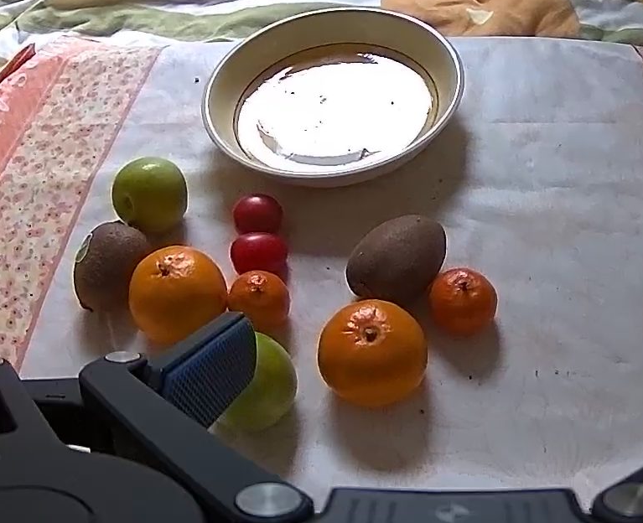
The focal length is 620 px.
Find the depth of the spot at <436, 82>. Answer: Somewhere near 475 millimeters.
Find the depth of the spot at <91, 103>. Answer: Somewhere near 546 millimeters.
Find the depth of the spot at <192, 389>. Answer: Somewhere near 114 millimeters.
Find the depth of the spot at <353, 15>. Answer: Somewhere near 511 millimeters.
